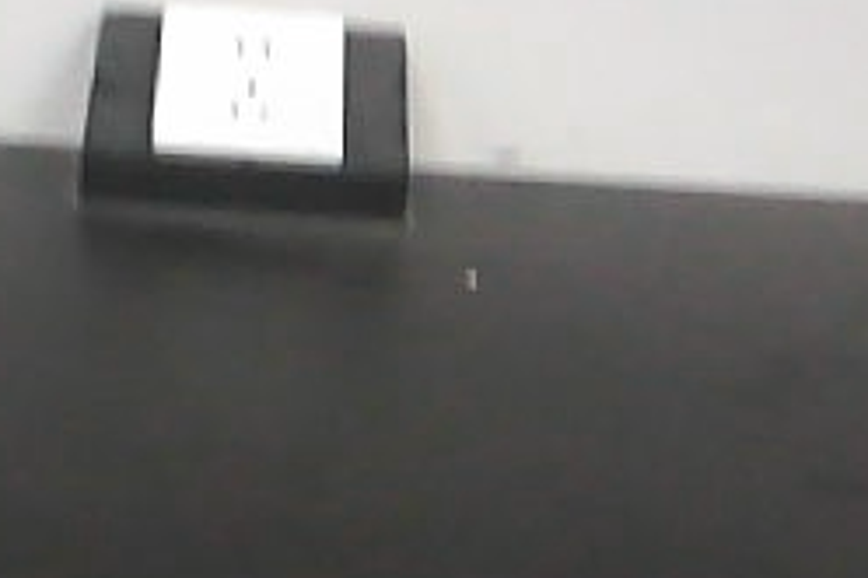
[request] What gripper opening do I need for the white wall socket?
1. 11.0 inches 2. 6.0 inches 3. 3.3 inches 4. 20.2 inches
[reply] 3
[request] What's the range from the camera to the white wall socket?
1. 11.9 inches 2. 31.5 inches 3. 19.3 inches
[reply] 2
